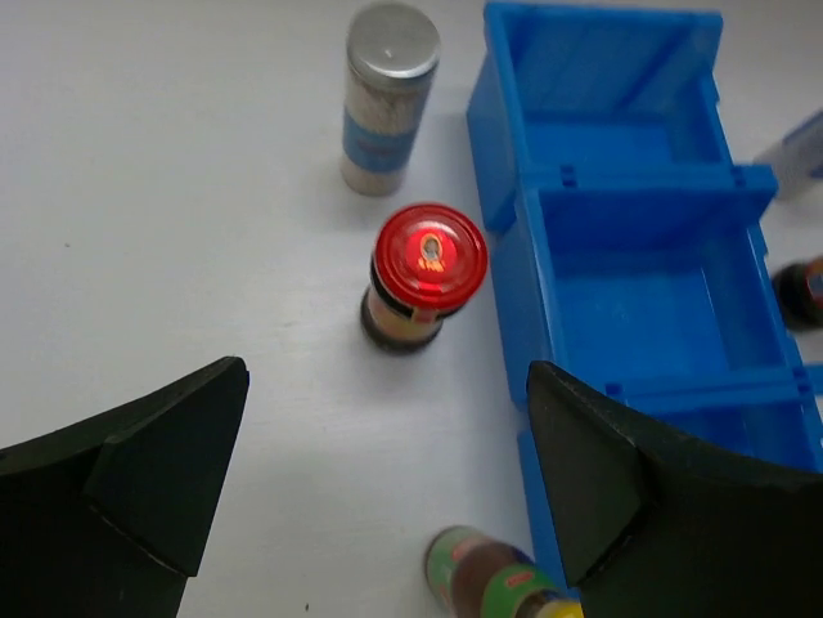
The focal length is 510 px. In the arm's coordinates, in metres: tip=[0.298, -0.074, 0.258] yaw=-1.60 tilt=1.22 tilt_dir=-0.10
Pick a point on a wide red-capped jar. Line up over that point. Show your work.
Wide red-capped jar: pixel (430, 258)
Where the gripper would land: (339, 441)
Gap right in the picture ≈ 0.039 m
Gap up in the picture ≈ 0.090 m
Picture right, in the arm's axes = (cos(yaw), sin(yaw)) = (cos(-1.60), sin(-1.60)) = (-0.029, -1.000)
Picture up, in the arm's axes = (-sin(yaw), cos(yaw)) = (1.000, -0.029)
Move = gap right × picture right + gap up × picture up = 0.039 × (-0.029, -1.000) + 0.090 × (1.000, -0.029) = (0.089, -0.042) m
Target = tip + move = (0.298, -0.074) + (0.089, -0.042) = (0.387, -0.116) m
Distance to move = √(0.089² + (-0.042)²) = 0.098 m
Already lined up (within 0.02 m)? 0.098 ≥ 0.02, so no
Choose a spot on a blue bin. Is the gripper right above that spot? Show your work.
Blue bin: pixel (587, 90)
Where the gripper would land: (339, 441)
Gap right in the picture ≈ 0.215 m
Gap up in the picture ≈ 0.319 m
Picture right, in the arm's axes = (cos(yaw), sin(yaw)) = (cos(-1.60), sin(-1.60)) = (-0.029, -1.000)
Picture up, in the arm's axes = (-sin(yaw), cos(yaw)) = (1.000, -0.029)
Move = gap right × picture right + gap up × picture up = 0.215 × (-0.029, -1.000) + 0.319 × (1.000, -0.029) = (0.313, -0.224) m
Target = tip + move = (0.298, -0.074) + (0.313, -0.224) = (0.611, -0.298) m
Distance to move = √(0.313² + (-0.224)²) = 0.385 m
Lined up (within 0.02 m)? 0.385 ≥ 0.02, so no
